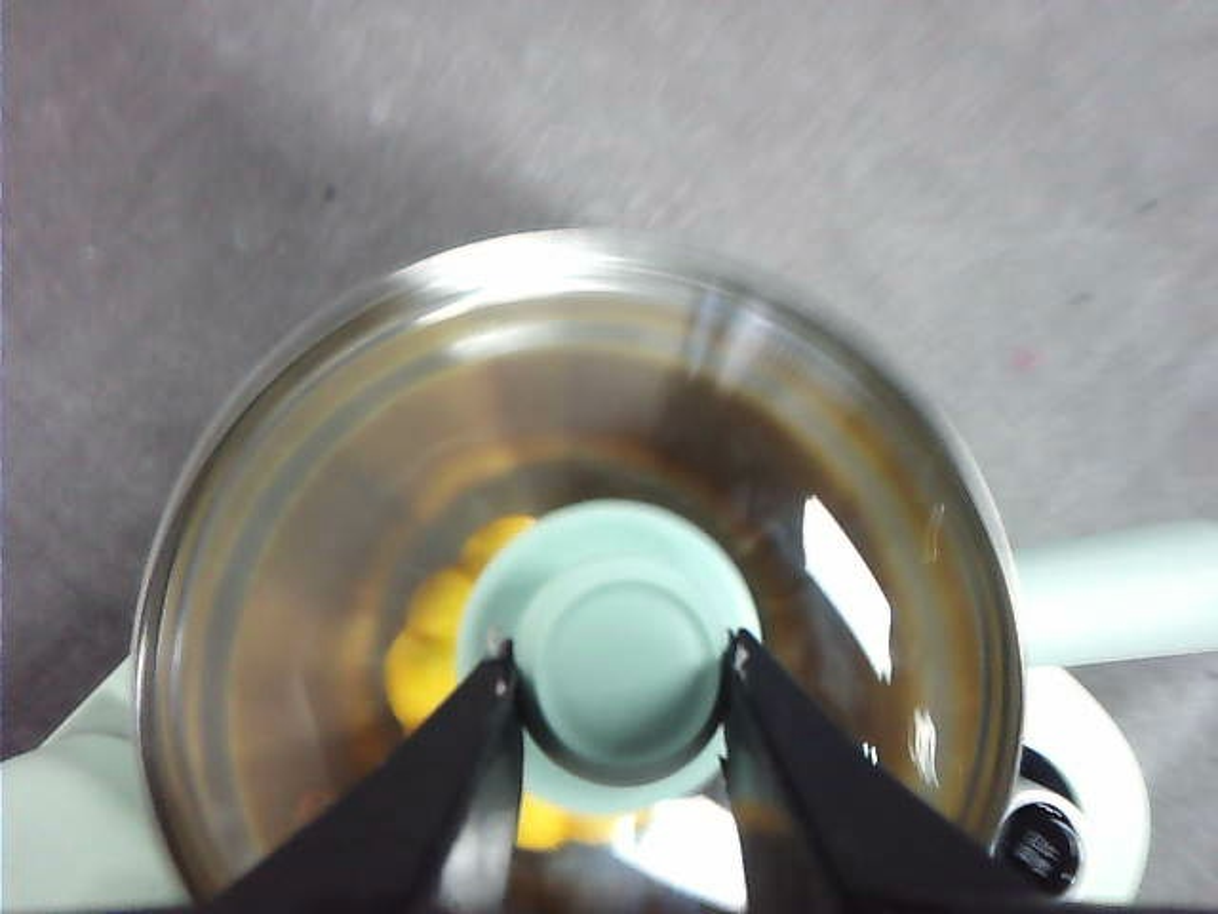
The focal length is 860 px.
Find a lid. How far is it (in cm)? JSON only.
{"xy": [518, 379], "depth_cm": 16.9}
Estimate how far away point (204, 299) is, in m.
0.31
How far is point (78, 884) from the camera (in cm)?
19.7
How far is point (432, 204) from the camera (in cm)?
32.8
